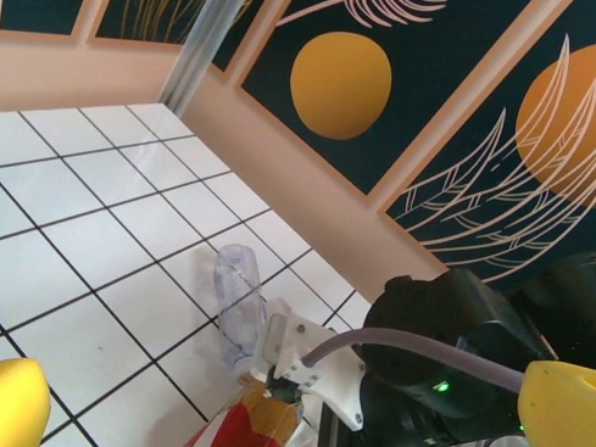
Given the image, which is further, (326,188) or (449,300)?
(326,188)

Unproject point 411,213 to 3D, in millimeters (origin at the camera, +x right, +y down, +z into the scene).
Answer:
(187, -17, 808)

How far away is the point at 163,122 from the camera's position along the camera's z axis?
2.785ft

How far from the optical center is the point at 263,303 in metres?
0.639

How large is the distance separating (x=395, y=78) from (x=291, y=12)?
0.693 ft

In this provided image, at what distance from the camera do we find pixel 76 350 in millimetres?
448

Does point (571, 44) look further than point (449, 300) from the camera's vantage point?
Yes

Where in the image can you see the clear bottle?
(239, 306)

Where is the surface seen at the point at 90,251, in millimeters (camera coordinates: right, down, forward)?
(-237, 32, 542)

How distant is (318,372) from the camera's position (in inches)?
11.66

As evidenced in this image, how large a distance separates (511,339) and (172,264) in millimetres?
450

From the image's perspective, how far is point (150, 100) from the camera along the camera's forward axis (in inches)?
35.40

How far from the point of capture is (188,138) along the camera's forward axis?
854 mm

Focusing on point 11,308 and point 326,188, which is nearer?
point 11,308

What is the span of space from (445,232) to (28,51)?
66.5cm

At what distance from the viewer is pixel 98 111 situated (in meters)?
0.751

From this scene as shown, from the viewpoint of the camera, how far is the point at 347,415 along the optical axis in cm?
30.6
